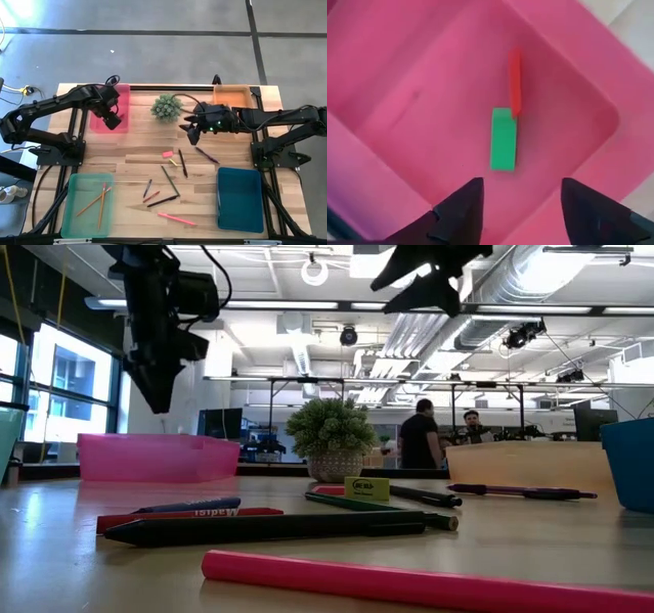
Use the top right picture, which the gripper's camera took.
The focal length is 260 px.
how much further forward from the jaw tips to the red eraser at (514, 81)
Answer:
9.3 cm
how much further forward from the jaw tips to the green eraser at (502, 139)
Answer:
10.2 cm
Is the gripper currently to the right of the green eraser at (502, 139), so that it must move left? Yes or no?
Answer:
Yes
